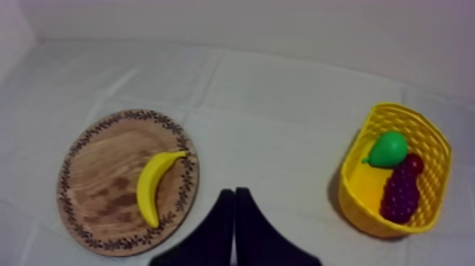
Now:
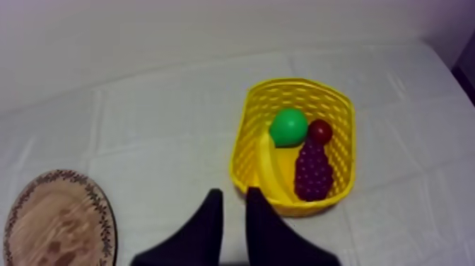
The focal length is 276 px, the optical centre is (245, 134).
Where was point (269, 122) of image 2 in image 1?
[374, 140]
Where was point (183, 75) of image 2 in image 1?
[304, 68]
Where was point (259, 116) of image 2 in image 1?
[369, 132]
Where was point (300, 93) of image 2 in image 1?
[411, 125]
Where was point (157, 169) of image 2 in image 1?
[258, 146]
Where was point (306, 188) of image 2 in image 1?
[391, 210]
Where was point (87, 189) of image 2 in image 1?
[179, 140]
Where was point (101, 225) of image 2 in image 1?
[182, 179]
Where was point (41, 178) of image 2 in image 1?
[130, 113]
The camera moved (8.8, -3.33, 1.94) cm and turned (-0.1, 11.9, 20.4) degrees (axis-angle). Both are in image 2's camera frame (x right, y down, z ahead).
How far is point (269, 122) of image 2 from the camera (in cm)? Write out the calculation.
In image 1: (374, 140)
Lens distortion: too large to triangulate
Depth: about 50.5 cm
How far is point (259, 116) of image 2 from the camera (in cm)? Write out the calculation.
In image 1: (369, 132)
Lens distortion: too large to triangulate
Depth: about 48.2 cm
